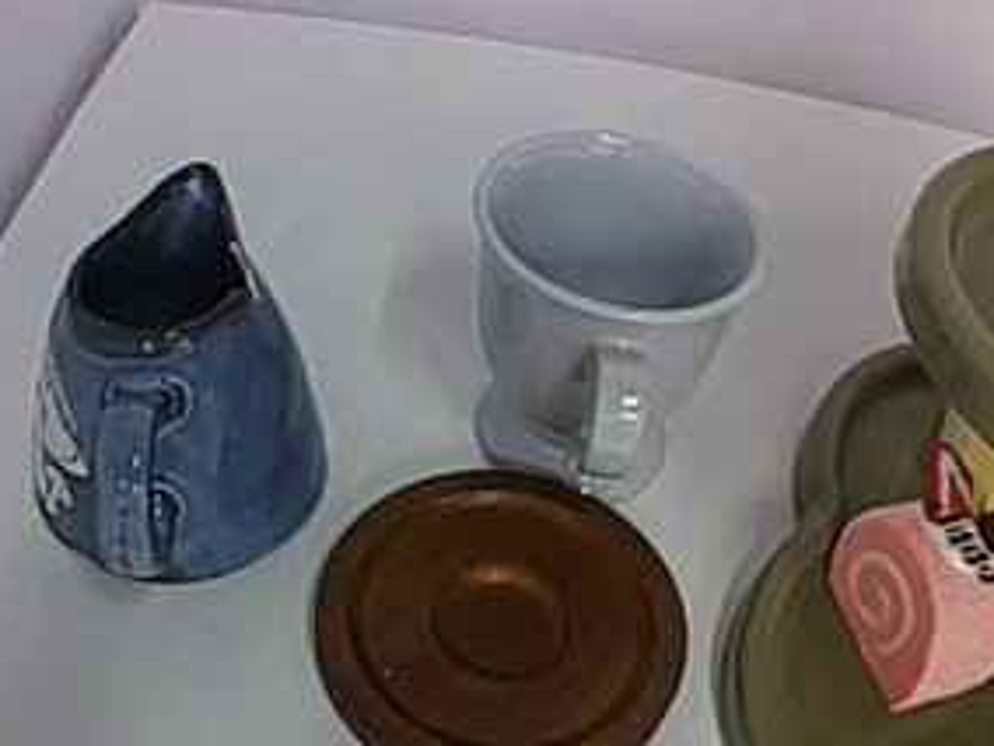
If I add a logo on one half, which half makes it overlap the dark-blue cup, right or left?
left
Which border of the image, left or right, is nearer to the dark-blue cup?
left
